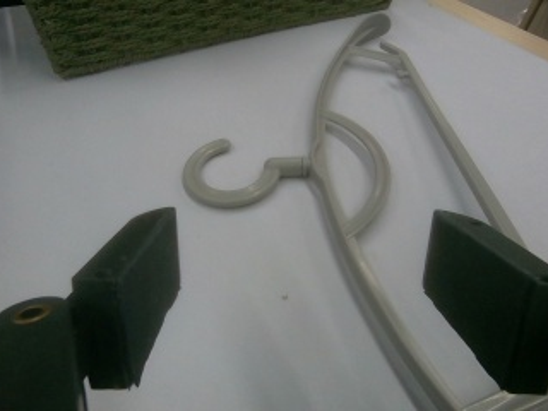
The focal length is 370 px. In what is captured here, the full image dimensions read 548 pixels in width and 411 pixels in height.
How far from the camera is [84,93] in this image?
0.308 metres

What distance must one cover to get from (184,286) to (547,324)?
16.2 centimetres

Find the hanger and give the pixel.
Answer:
(334, 172)

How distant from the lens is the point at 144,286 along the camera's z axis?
0.077 metres

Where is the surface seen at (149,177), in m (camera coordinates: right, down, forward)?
(-0.083, -0.019, 0.248)

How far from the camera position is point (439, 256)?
0.315 feet

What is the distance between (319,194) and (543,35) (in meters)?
1.870

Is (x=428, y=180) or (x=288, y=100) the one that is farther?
(x=288, y=100)

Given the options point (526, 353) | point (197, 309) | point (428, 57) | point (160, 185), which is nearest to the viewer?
point (526, 353)

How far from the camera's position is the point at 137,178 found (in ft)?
0.811

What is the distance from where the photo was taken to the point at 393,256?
214 millimetres

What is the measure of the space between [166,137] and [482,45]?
341 mm

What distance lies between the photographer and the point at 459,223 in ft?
0.299

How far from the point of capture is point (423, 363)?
171mm

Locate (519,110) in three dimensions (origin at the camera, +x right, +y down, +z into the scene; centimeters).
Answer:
(20.7, -8.0, 31.5)

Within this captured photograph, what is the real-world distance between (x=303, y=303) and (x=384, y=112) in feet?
0.613

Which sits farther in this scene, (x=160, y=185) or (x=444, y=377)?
(x=160, y=185)

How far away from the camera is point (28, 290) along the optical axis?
192mm
